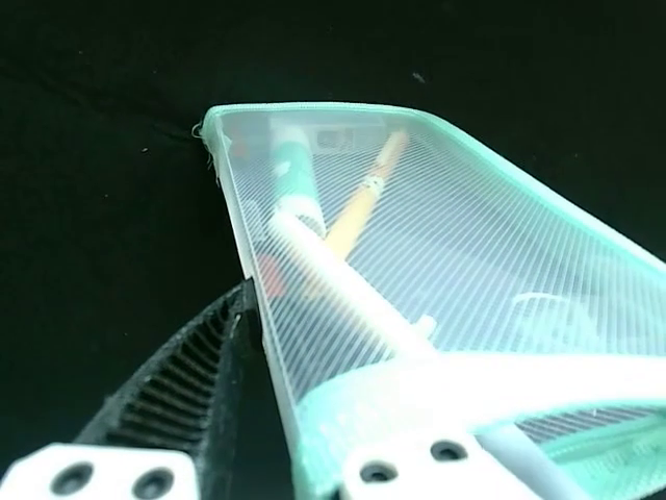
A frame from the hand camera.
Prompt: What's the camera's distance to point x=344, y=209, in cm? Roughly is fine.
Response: 21 cm.

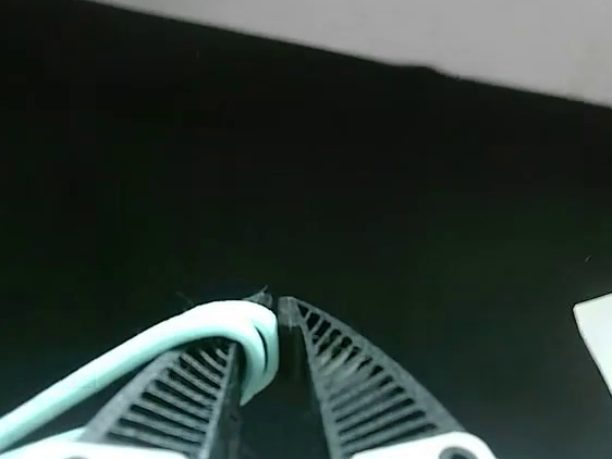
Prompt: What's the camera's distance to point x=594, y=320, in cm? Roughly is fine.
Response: 40 cm.

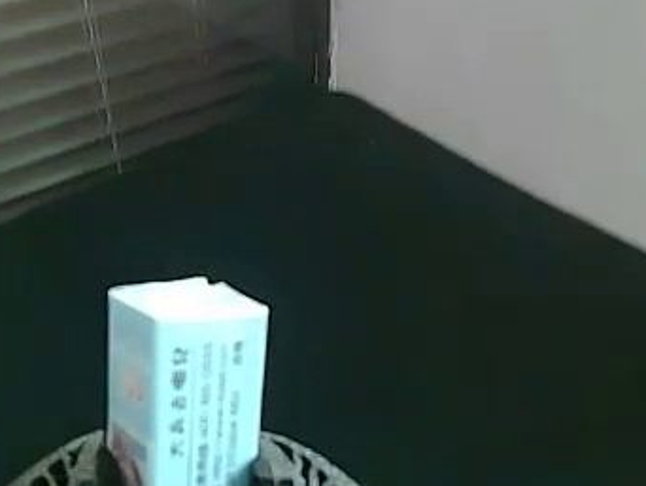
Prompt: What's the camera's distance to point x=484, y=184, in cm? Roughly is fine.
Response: 64 cm.

